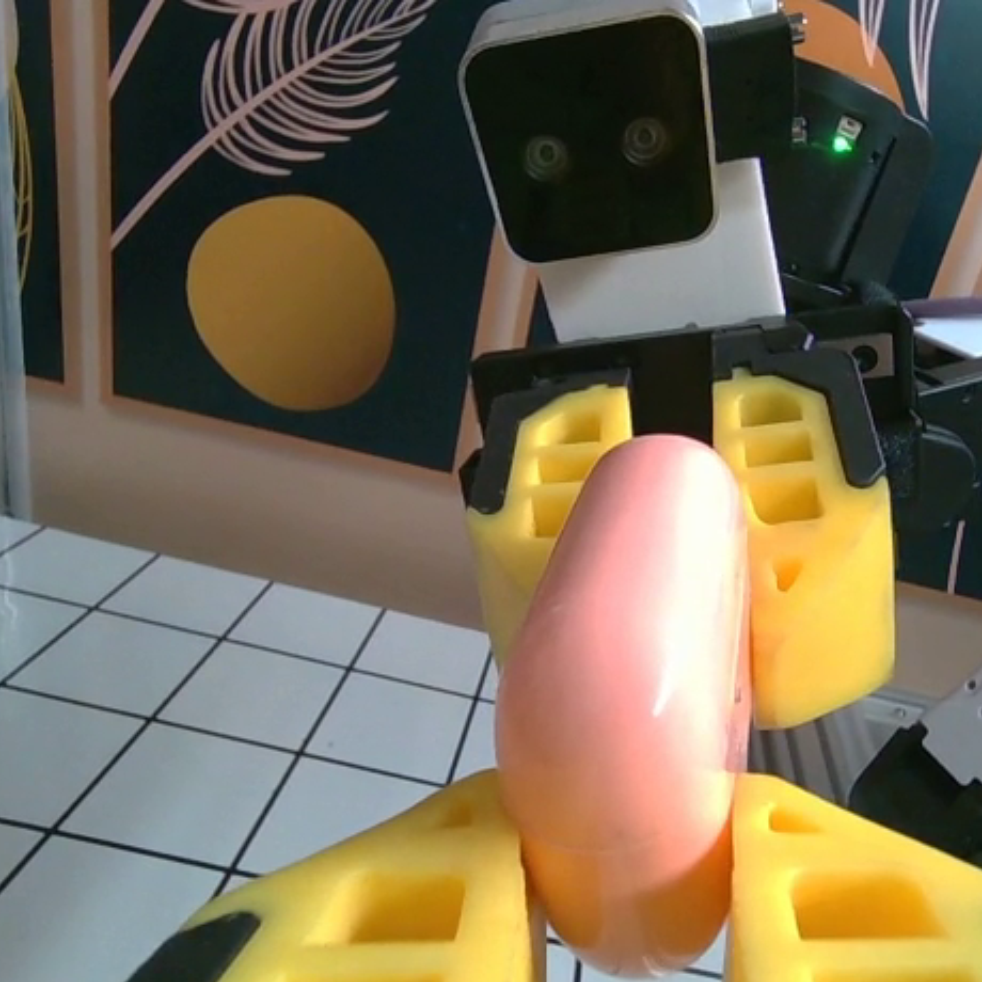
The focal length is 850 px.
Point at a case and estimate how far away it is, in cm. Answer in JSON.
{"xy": [626, 660], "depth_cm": 7.2}
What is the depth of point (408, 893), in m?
0.069
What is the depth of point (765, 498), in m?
0.129
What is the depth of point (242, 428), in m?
0.750
